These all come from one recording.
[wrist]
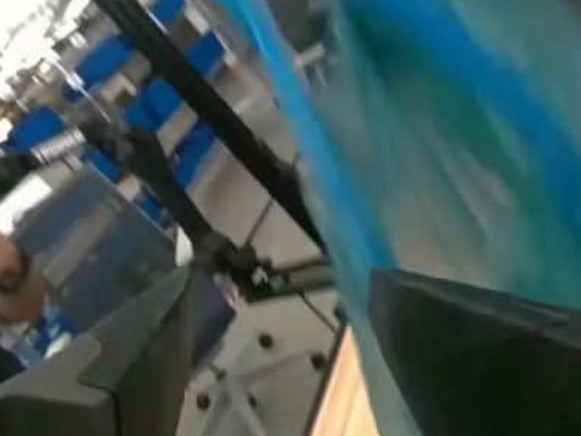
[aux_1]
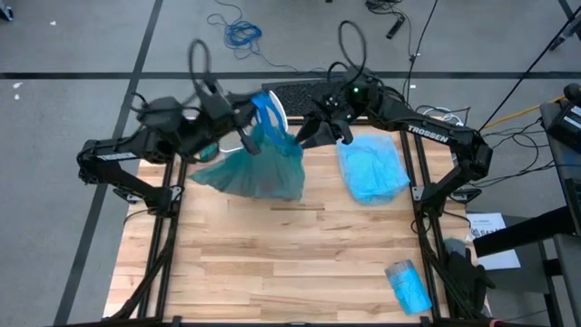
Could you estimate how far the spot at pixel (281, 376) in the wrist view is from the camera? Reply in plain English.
The spot at pixel (281, 376) in the wrist view sits 197.9 cm from the camera.
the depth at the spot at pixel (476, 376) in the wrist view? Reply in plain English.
From the lens, the spot at pixel (476, 376) in the wrist view is about 6.7 cm away.
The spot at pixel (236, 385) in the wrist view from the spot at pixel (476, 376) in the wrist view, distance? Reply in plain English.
The estimated distance from the spot at pixel (476, 376) in the wrist view to the spot at pixel (236, 385) in the wrist view is 193.2 cm.
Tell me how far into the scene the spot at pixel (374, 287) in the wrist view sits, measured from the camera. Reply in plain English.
The distance from the camera to the spot at pixel (374, 287) in the wrist view is 10.7 cm.
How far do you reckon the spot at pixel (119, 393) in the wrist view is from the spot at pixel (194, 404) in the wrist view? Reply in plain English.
The real-world distance between the spot at pixel (119, 393) in the wrist view and the spot at pixel (194, 404) in the wrist view is approximately 234.7 cm.
